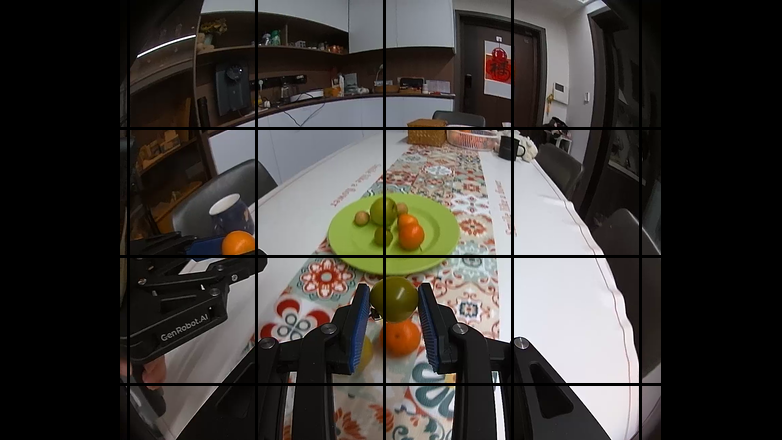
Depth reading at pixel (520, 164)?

About 72.1 cm

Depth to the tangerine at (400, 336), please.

About 18.2 cm

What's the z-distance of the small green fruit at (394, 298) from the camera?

About 10.8 cm

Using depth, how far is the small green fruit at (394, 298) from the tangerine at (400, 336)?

About 9.8 cm

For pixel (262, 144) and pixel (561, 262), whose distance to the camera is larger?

Pixel (262, 144)

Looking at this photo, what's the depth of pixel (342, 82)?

About 145.4 cm

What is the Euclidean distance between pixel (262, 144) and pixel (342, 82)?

About 104.6 cm

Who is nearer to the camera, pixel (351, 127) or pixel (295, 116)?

Pixel (295, 116)

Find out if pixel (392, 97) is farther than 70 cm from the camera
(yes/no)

Yes

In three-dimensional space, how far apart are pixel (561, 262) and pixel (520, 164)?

About 59.6 cm

